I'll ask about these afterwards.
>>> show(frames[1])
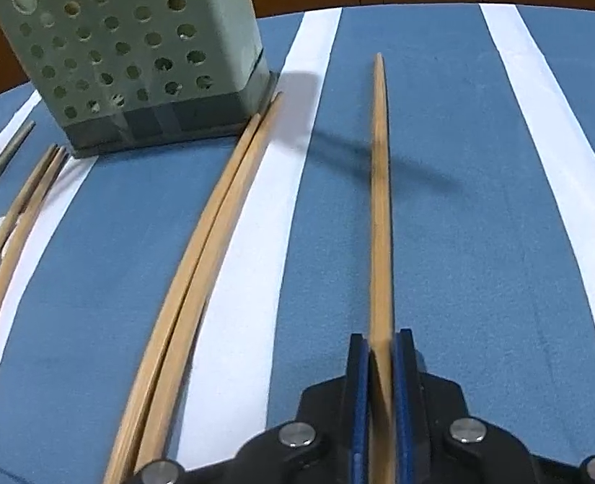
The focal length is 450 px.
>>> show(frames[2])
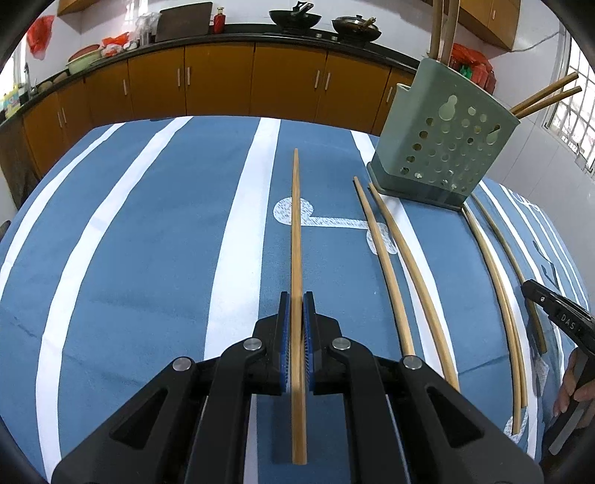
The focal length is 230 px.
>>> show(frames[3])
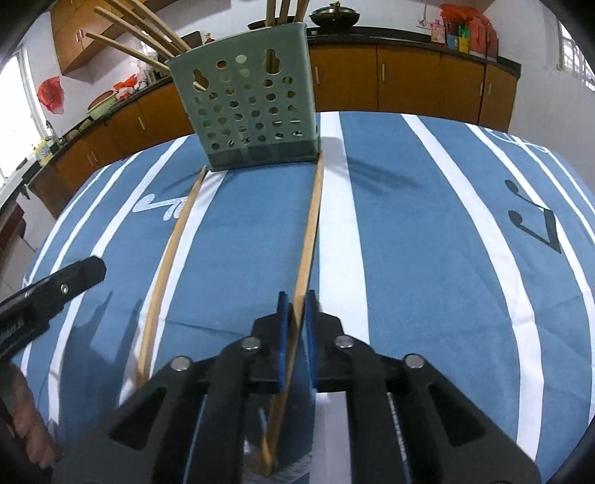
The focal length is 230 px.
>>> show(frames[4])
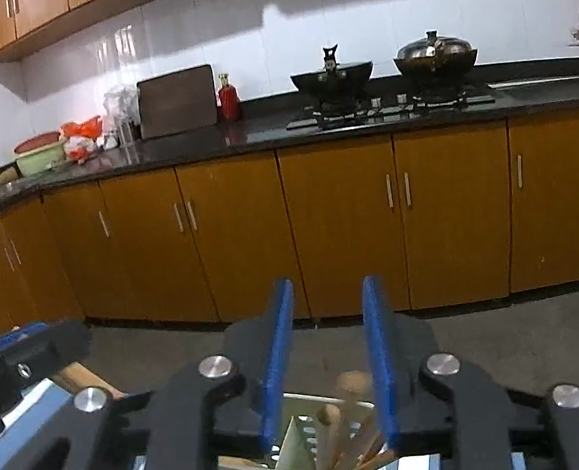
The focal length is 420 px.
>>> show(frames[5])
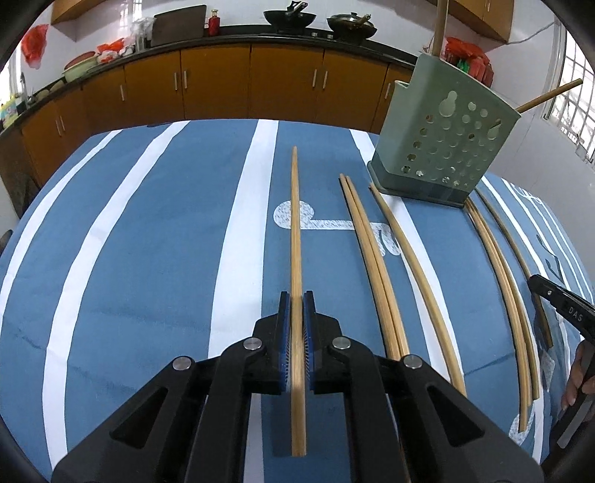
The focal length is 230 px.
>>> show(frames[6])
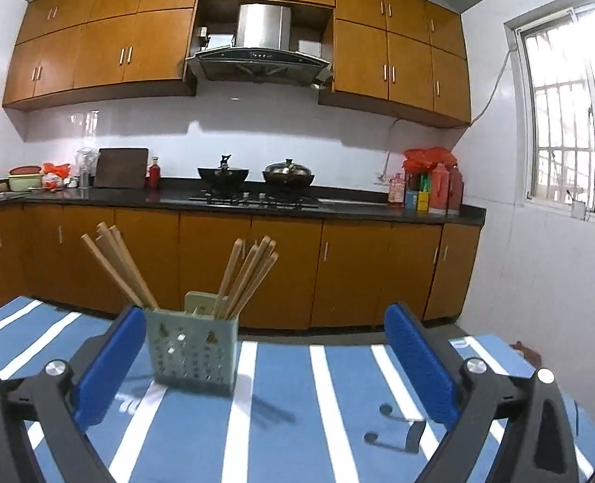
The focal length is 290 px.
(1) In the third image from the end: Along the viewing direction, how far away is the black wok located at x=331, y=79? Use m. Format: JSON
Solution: {"result_m": 1.351}
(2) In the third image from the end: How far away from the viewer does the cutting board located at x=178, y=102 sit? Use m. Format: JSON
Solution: {"result_m": 1.858}
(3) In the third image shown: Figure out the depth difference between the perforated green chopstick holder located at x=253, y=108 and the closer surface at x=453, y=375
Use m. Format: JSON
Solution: {"result_m": 0.100}
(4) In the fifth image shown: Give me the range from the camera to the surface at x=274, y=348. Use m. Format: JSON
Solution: {"result_m": 0.075}
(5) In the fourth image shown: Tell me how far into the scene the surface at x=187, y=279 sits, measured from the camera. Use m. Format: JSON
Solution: {"result_m": 1.622}
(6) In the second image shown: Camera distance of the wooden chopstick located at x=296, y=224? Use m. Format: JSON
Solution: {"result_m": 0.164}
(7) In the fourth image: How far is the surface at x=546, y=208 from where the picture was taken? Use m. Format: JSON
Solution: {"result_m": 1.215}
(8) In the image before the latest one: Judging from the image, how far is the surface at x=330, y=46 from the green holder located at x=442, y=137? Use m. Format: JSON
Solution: {"result_m": 1.156}
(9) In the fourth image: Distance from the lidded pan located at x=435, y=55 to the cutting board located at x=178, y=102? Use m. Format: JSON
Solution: {"result_m": 1.197}
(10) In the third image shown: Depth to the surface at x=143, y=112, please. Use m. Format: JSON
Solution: {"result_m": 1.087}
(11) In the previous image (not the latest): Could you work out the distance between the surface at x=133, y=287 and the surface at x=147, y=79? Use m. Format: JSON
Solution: {"result_m": 1.376}
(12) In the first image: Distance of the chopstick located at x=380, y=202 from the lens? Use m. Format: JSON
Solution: {"result_m": 0.164}
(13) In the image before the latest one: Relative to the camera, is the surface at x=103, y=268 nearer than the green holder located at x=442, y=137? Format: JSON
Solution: {"result": true}
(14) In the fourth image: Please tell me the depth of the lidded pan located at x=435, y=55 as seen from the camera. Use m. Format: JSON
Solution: {"result_m": 1.268}
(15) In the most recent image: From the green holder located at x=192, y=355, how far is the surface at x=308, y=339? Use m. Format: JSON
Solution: {"result_m": 1.382}
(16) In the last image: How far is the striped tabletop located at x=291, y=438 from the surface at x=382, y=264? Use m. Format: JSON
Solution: {"result_m": 1.437}
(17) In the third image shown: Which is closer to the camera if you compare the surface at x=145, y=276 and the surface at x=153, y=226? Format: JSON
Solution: {"result": "surface at x=145, y=276"}
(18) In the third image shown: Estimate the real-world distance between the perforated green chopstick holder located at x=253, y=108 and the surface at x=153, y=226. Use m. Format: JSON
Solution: {"result_m": 0.153}
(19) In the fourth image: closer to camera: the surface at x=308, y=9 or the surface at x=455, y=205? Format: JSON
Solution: {"result": "surface at x=455, y=205"}
